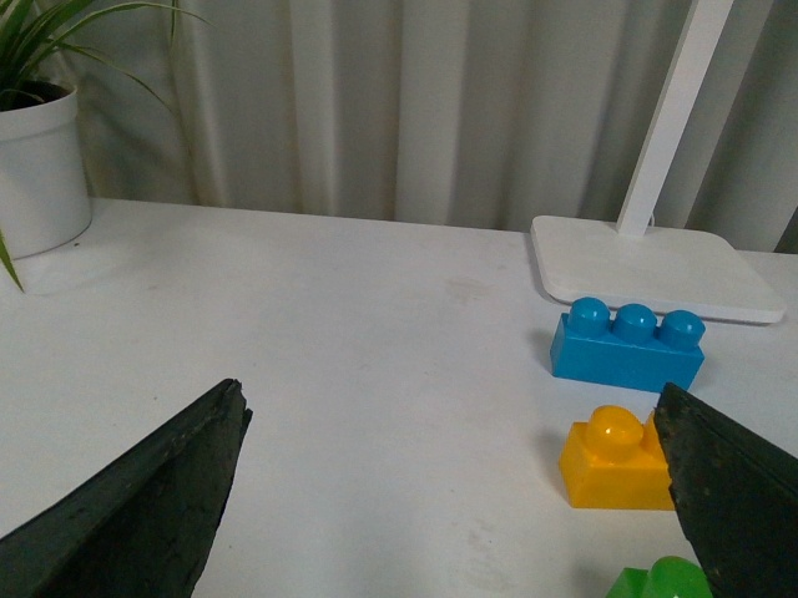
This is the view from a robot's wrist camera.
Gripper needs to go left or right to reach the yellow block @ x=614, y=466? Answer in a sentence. Compared with the jaws, the yellow block @ x=614, y=466 is off to the right.
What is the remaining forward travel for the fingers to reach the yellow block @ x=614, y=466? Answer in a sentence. The gripper's remaining advance to be level with the yellow block @ x=614, y=466 is 0.106 meters.
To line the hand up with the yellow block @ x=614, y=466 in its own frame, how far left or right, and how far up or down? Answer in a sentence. It's 0.104 meters to the right and 0.139 meters down in the gripper's frame.
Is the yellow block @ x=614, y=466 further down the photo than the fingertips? Yes.
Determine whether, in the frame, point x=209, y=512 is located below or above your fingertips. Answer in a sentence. In the frame, point x=209, y=512 is below the fingertips.
